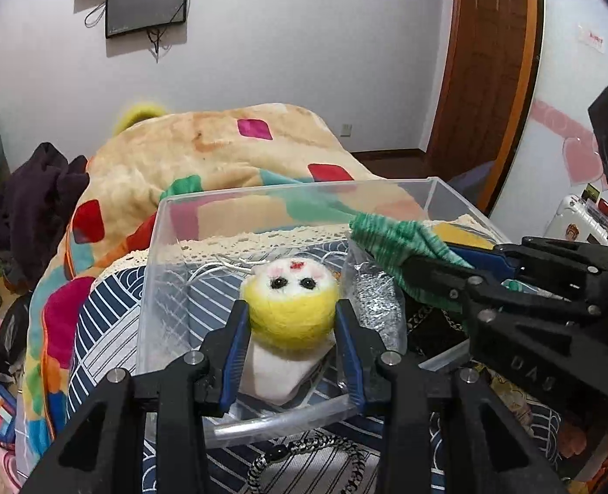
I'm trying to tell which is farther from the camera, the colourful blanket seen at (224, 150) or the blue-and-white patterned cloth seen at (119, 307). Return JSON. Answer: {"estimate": "colourful blanket"}
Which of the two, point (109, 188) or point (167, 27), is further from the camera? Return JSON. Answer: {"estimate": "point (167, 27)"}
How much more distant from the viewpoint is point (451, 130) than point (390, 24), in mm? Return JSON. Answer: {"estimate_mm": 502}
